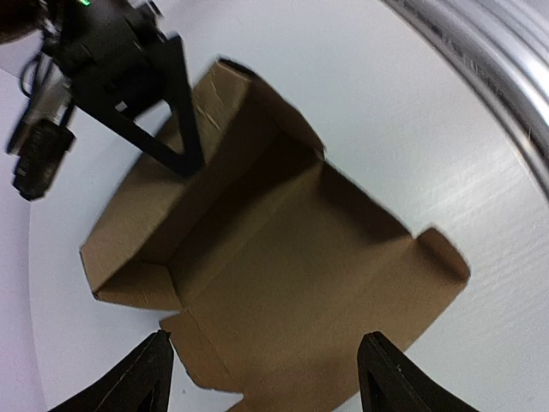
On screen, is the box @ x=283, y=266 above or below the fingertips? above
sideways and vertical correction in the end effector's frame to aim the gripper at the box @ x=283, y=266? right 1.3 cm, down 5.0 cm
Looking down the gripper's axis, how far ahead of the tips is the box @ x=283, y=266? around 11.3 cm
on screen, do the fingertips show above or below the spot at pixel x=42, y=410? above
